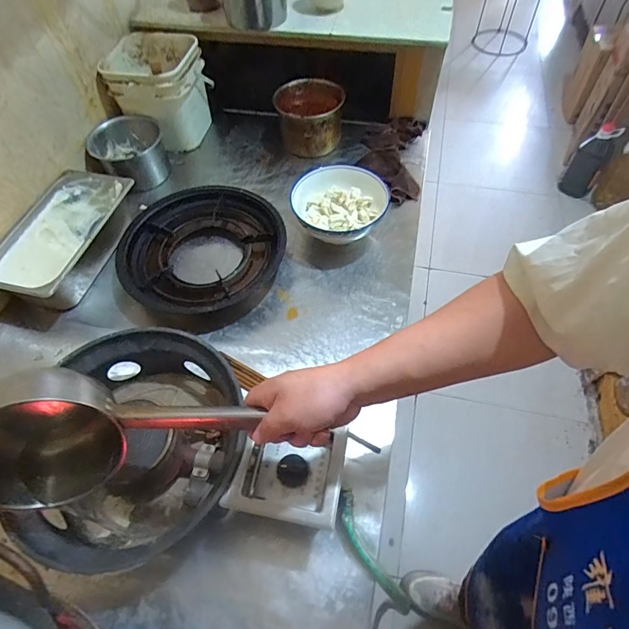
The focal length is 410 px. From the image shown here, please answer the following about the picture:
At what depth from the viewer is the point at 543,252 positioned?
35.1 centimetres

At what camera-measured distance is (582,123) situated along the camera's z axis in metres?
1.91

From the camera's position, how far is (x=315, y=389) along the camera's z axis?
1.289 feet

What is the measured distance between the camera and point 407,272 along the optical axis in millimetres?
851

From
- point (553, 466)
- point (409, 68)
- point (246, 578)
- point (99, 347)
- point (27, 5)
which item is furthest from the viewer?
point (553, 466)

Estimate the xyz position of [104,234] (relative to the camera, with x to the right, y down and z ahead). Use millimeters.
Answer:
(-429, -164, 837)

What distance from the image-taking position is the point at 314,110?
1.06m

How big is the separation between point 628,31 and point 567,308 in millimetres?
2569

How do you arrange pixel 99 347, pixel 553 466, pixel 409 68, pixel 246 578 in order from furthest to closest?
pixel 553 466 → pixel 409 68 → pixel 99 347 → pixel 246 578

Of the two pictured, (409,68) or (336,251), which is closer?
(336,251)

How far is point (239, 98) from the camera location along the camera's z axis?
1599 millimetres

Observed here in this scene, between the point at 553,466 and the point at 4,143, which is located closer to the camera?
the point at 4,143

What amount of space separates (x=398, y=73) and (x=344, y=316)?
0.69 meters

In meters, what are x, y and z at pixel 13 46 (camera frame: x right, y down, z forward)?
(-0.550, -0.489, 0.749)

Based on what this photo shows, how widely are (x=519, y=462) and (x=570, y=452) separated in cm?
17.2

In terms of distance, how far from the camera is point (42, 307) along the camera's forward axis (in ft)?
2.65

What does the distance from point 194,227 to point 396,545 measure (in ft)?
3.47

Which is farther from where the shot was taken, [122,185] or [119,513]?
[122,185]

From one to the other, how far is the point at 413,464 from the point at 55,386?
44.34 inches

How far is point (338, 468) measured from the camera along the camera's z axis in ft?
1.72

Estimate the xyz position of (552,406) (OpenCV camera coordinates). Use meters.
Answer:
(0.786, 0.304, 1.355)

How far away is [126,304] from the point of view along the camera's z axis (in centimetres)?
81.2

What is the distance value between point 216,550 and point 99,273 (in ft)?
1.94
